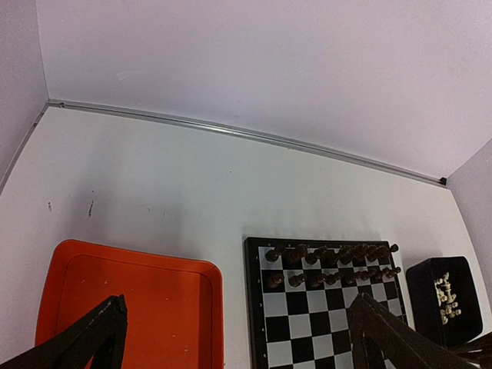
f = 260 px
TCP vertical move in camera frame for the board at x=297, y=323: down
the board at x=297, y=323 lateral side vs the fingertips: right
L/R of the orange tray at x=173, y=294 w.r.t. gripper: left
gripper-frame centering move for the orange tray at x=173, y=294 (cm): left by 8 and down by 16
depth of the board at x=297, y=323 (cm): 30
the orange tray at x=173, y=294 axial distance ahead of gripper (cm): 14
